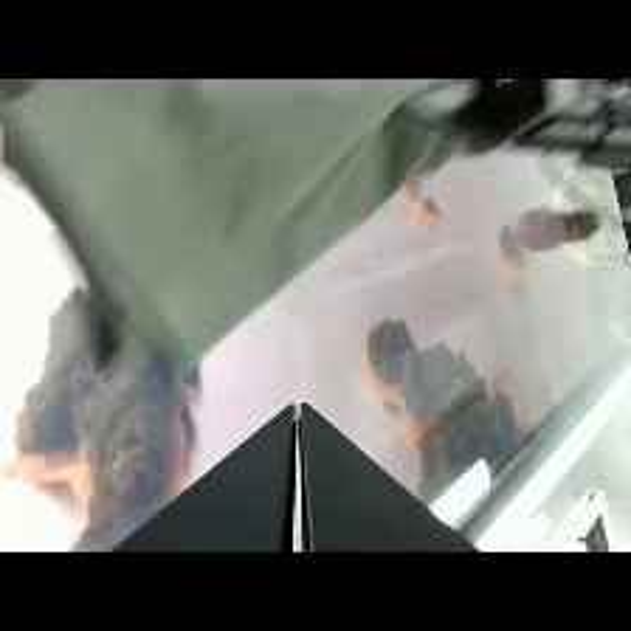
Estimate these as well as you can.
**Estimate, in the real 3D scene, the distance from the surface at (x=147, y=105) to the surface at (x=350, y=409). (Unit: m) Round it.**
Best guess: 0.31 meters.

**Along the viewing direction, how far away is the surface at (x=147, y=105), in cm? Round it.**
Maybe 46 centimeters.

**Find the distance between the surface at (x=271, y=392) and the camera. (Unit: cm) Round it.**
I'd estimate 53 centimeters.

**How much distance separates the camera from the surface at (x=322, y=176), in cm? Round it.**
Depth: 59 centimeters.

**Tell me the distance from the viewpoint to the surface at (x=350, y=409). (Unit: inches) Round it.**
It's roughly 24 inches from the lens.

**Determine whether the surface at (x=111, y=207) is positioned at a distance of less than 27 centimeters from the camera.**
No

